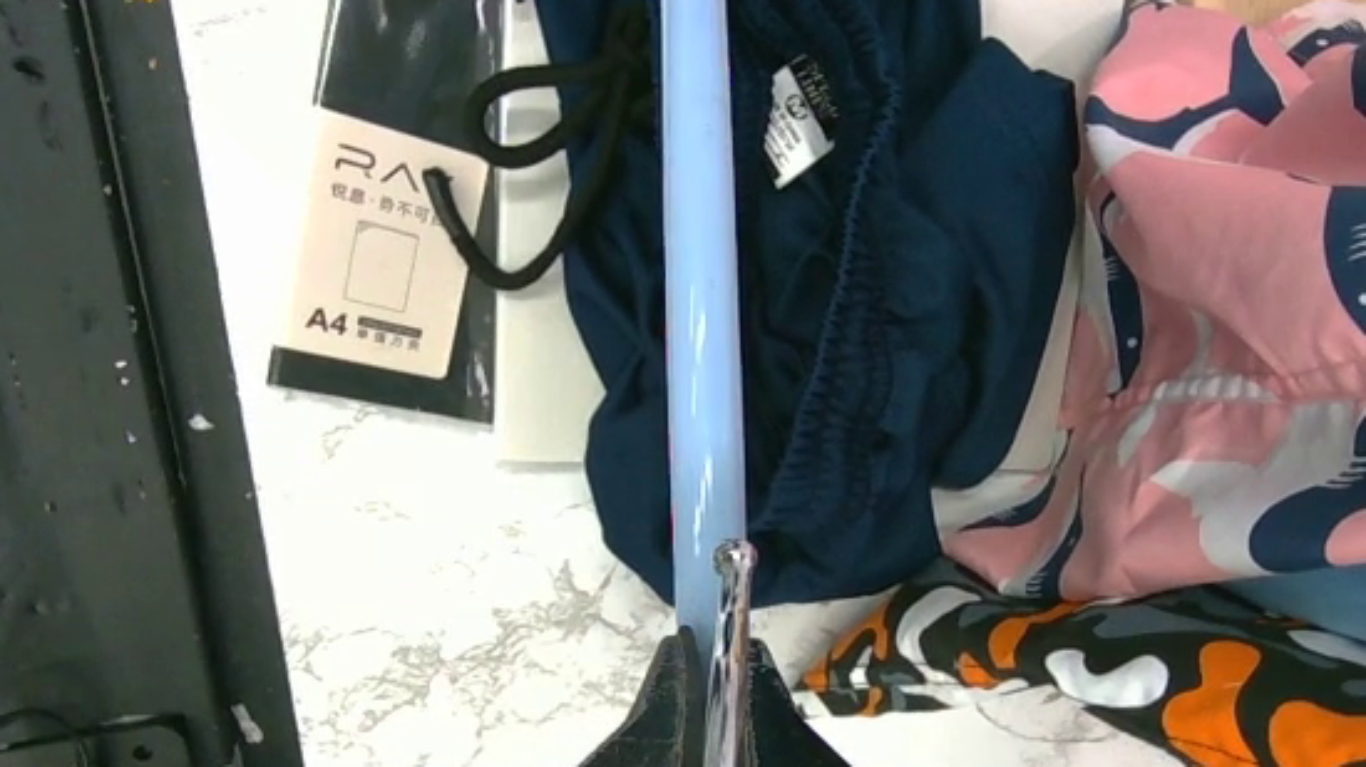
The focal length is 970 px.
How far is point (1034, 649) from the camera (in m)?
0.295
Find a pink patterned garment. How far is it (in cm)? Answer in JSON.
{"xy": [1300, 376], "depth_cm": 24.3}
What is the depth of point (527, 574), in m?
0.398
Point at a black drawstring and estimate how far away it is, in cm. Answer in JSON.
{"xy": [617, 103], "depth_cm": 30.2}
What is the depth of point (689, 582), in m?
0.146
